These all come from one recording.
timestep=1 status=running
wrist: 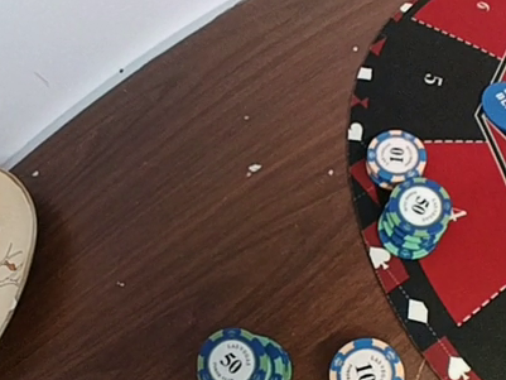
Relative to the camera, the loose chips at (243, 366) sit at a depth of 215 mm.
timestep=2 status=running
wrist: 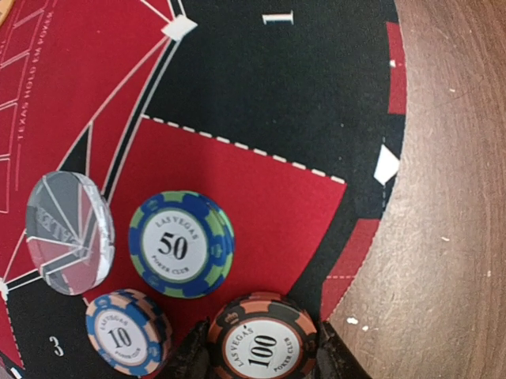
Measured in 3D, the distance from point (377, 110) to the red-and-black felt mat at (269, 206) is 56 mm.
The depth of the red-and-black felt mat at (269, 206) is 97 mm.
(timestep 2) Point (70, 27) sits 111 mm from the camera.
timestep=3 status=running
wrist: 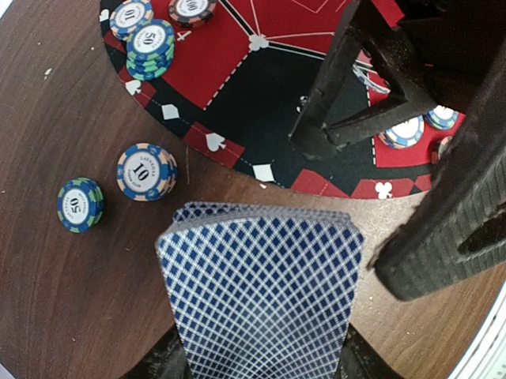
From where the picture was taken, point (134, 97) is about 183 mm away.
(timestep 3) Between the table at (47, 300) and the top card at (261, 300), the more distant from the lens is the table.
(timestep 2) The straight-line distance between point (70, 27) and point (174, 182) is 129 mm.
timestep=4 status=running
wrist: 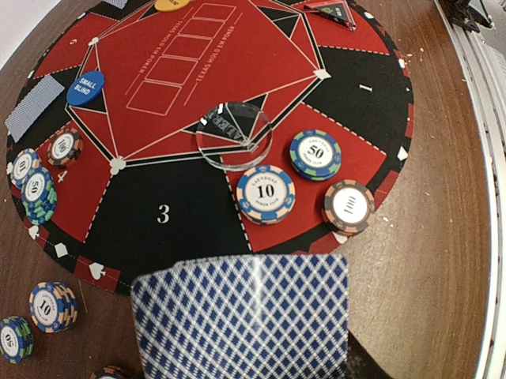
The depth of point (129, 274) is 174 mm.
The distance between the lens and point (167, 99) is 223 mm.
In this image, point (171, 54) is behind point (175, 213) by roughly 54 mm.
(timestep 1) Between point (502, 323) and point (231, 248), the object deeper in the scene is point (231, 248).
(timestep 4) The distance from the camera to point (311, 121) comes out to 217 mm.
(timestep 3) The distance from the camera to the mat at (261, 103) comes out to 187 mm.
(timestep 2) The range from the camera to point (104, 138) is 106 mm.
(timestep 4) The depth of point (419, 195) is 200 mm.
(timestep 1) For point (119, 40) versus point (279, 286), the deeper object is point (119, 40).
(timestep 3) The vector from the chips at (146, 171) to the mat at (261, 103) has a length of 95 mm.
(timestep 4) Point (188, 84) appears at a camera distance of 229 mm.
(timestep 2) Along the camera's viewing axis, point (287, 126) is 96 mm out.
